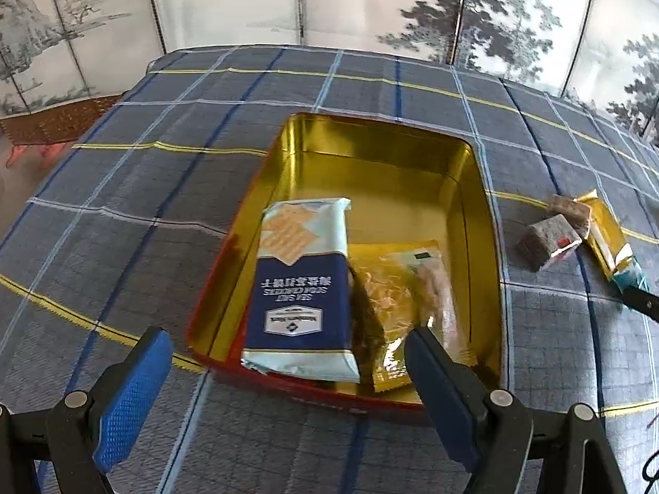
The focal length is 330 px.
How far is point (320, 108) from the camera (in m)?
0.39
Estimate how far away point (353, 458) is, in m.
0.16
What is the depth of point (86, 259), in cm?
26.1
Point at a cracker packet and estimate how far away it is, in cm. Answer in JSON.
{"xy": [300, 320], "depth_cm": 16.4}
